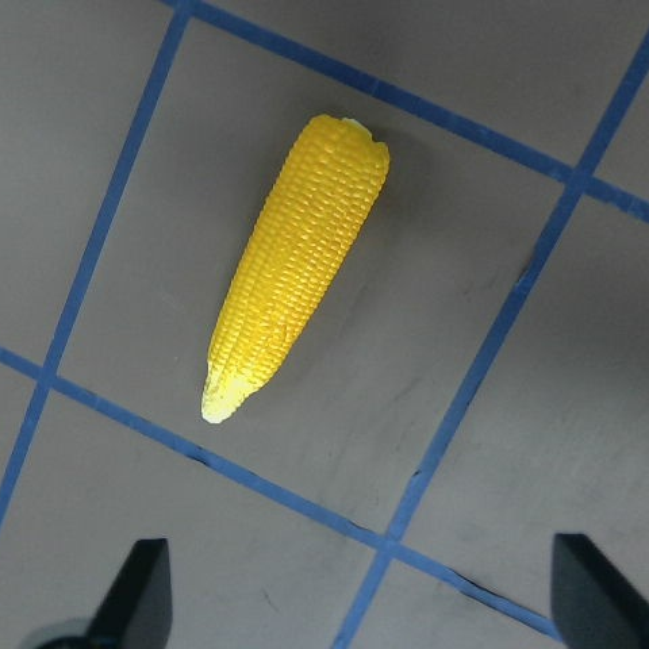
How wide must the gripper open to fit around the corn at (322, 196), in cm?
about 4.7 centimeters
